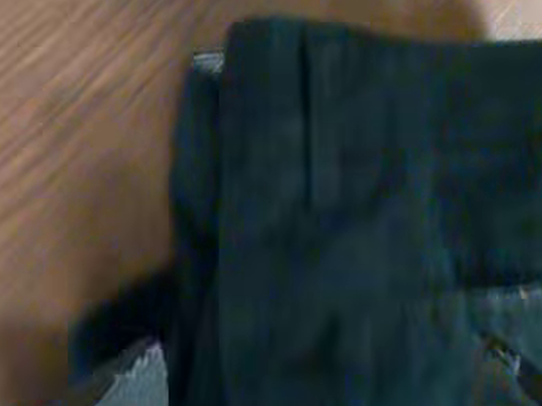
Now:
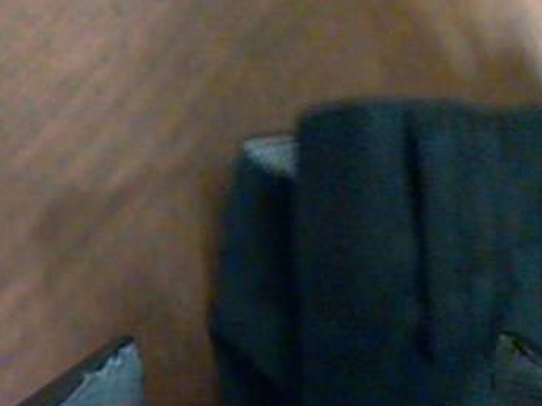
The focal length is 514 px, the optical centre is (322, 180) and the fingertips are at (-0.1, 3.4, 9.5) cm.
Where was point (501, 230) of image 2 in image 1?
[393, 134]
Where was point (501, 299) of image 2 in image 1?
[385, 184]
